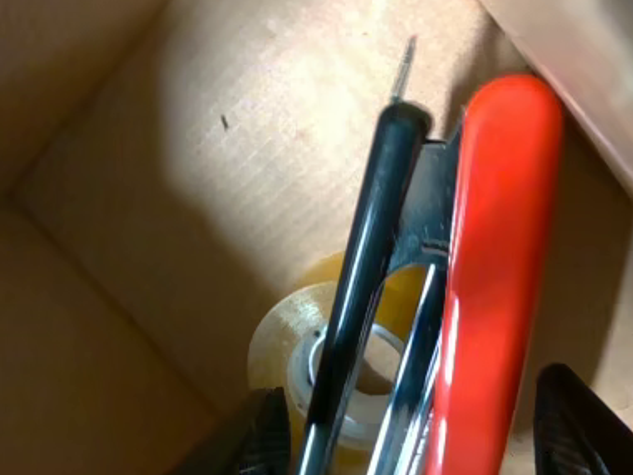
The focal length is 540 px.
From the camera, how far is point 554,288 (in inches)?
4.74

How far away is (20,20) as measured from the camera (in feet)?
0.34

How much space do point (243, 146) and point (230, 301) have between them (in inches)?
1.74

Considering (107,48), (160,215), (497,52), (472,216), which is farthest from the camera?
(160,215)

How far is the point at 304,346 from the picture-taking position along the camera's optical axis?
13.2 centimetres

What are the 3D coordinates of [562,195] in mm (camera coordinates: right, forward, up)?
(54, 112, 9)

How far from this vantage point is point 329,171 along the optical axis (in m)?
0.13

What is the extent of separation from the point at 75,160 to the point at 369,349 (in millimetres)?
94

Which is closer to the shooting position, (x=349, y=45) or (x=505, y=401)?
(x=505, y=401)

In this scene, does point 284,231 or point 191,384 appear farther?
point 191,384

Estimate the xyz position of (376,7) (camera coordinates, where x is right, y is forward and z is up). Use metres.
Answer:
(0.013, 0.113, 0.049)

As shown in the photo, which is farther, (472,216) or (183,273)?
(183,273)

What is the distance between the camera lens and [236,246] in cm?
14.7

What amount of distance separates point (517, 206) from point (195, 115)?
0.285 ft

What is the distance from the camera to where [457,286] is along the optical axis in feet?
0.28

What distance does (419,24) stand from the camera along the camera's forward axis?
0.11 m

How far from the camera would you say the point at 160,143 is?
0.14 meters

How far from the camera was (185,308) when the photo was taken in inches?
6.32

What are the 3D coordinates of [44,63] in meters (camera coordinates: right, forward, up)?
(-0.055, 0.118, 0.036)

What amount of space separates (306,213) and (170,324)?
5.8 cm

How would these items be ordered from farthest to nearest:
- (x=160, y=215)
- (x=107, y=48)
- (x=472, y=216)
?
(x=160, y=215) > (x=107, y=48) > (x=472, y=216)

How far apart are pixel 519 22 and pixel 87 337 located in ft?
0.44

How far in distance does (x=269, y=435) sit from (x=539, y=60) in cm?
8.6
